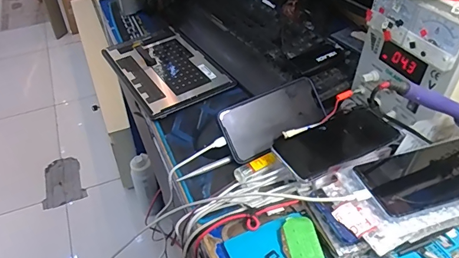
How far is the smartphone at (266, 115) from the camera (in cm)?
56.0
